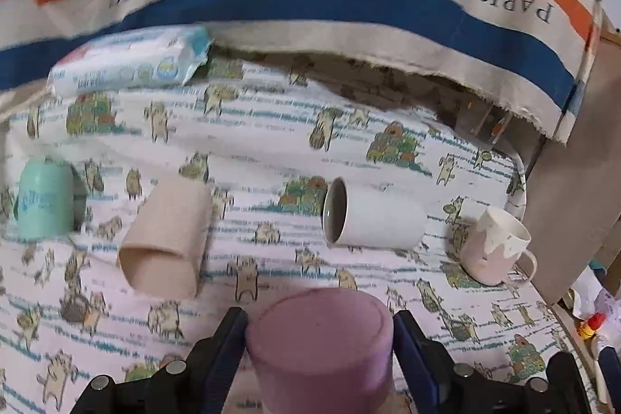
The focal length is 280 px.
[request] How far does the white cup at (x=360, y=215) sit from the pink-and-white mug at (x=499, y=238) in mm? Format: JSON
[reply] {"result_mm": 194}
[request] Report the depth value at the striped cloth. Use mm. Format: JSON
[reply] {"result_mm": 223}
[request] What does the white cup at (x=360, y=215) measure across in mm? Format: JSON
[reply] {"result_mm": 68}
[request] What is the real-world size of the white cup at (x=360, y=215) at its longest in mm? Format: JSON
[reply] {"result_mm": 132}
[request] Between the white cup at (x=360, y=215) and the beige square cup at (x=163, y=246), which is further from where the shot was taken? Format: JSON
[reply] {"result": "white cup"}
